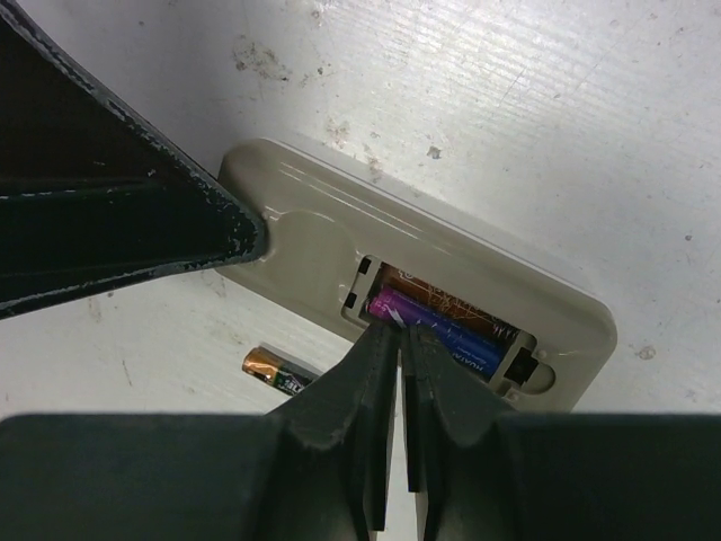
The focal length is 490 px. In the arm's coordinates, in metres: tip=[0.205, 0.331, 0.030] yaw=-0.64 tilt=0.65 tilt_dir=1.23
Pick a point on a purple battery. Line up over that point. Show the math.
Purple battery: pixel (472, 349)
Where the gripper would land: (399, 327)
Gap right in the picture ≈ 0.023 m
Gap up in the picture ≈ -0.005 m
Picture right, in the arm's axes = (cos(yaw), sin(yaw)) = (cos(-0.64), sin(-0.64)) = (0.802, -0.597)
Picture up, in the arm's axes = (-sin(yaw), cos(yaw)) = (0.597, 0.802)
Move = gap right · picture right + gap up · picture up = 0.023 · (0.802, -0.597) + (-0.005) · (0.597, 0.802) = (0.015, -0.018) m
Goal = tip + move = (0.205, 0.331) + (0.015, -0.018) = (0.220, 0.313) m
Distance to move = √(0.015² + (-0.018)²) = 0.023 m
Already lined up (within 0.02 m)? 0.023 ≥ 0.02, so no
